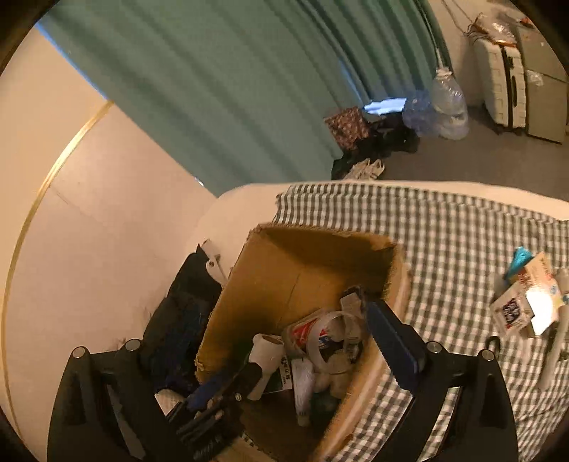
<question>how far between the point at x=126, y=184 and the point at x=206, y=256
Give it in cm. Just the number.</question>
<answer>35.2</answer>
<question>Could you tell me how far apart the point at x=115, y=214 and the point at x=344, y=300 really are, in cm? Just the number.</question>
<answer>65.9</answer>
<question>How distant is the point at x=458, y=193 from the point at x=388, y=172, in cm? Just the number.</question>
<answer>102.1</answer>
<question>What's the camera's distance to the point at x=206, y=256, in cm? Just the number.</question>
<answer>56.7</answer>
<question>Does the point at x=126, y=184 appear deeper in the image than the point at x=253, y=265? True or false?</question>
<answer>True</answer>
